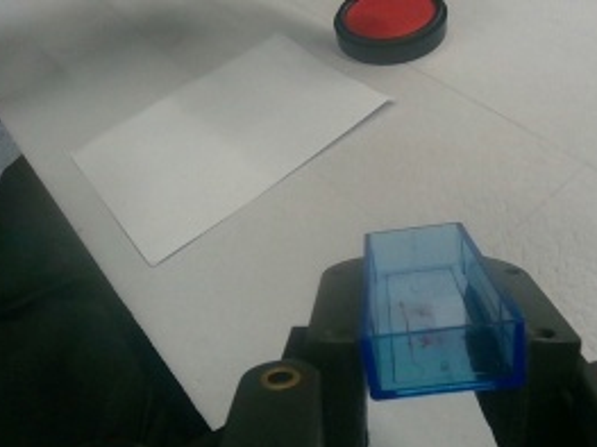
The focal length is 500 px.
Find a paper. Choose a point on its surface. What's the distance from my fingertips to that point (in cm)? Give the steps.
Where the fingertips would meet: at (415, 300), depth ≈ 11.2 cm
Paper: at (178, 166), depth ≈ 26.2 cm
Forward = object depth - fingertip depth = 26.2 - 11.2 = 15.0 cm
Right of the fingertips ≈ -11.4 cm
Down from the fingertips ≈ -6.2 cm
Straight-line distance = sqrt(forward^2 + right^2 + down^2) = sqrt(15.0^2 + (-11.4)^2 + (-6.2)^2) = 19.8 cm
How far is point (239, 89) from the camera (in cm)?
29.3
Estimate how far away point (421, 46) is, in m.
0.286
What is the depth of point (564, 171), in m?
0.232
